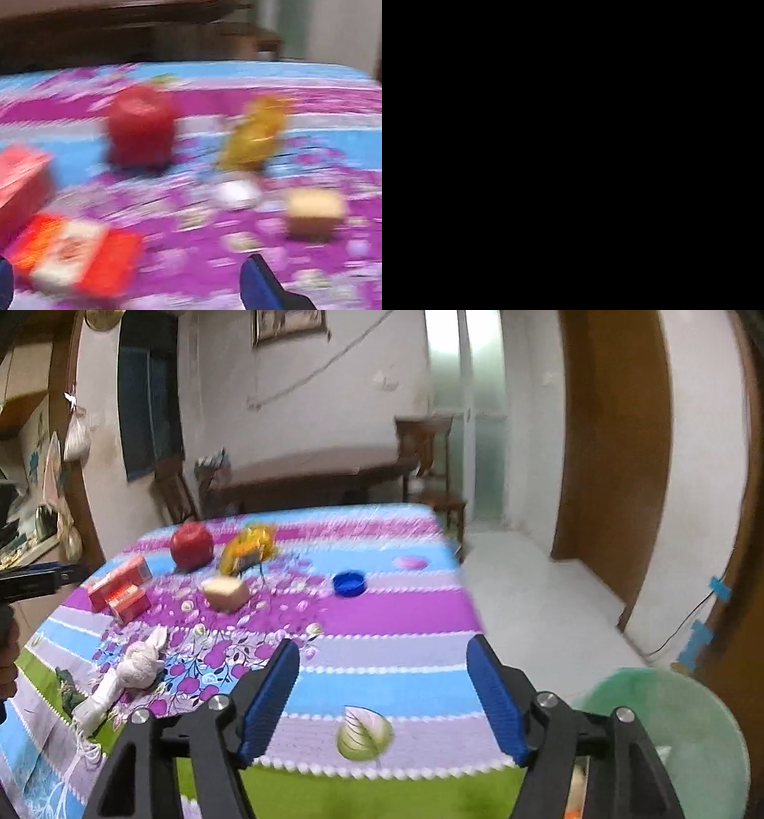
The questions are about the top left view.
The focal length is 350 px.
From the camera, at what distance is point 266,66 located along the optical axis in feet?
1.83

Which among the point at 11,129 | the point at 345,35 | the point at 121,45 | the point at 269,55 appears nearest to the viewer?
the point at 11,129

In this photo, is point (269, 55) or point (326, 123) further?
point (269, 55)

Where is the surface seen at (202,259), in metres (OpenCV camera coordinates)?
(0.010, 0.076, 0.252)

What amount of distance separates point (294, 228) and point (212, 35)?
157.3 cm

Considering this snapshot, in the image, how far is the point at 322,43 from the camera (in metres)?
2.29

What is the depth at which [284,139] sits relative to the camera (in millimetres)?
386

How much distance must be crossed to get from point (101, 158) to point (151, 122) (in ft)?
0.24

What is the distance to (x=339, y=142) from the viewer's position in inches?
15.29

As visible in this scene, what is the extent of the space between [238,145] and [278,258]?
121mm

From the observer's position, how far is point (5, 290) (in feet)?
0.31

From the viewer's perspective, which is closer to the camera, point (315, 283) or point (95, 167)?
point (315, 283)

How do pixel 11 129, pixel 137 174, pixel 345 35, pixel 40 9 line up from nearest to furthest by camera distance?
pixel 137 174, pixel 11 129, pixel 40 9, pixel 345 35

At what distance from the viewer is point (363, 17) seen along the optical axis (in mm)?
1881

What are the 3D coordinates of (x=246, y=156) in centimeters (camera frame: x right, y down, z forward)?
(5.3, 0.1, 33.2)

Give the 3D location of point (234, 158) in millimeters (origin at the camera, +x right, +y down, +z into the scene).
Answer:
(42, 3, 338)

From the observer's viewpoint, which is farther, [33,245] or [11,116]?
[11,116]

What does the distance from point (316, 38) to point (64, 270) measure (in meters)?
2.46

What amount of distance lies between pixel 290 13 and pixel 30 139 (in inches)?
88.69

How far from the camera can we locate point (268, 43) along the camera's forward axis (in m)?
1.68

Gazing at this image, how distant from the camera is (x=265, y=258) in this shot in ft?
0.83

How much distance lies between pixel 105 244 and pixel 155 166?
11.9cm

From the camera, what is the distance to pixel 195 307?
21.8 cm
